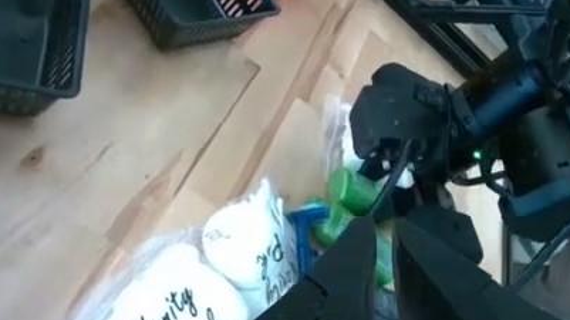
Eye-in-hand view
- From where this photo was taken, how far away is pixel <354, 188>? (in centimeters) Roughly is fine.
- It's roughly 39 centimeters from the lens.
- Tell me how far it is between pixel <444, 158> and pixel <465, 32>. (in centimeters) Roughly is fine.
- It comes to 51 centimeters.
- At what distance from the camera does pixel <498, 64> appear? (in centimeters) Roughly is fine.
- That's 30 centimeters.
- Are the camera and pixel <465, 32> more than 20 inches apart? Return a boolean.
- True
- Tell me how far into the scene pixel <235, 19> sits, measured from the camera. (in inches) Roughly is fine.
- Somewhere near 15 inches.
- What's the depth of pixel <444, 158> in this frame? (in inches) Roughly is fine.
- Its depth is about 13 inches.
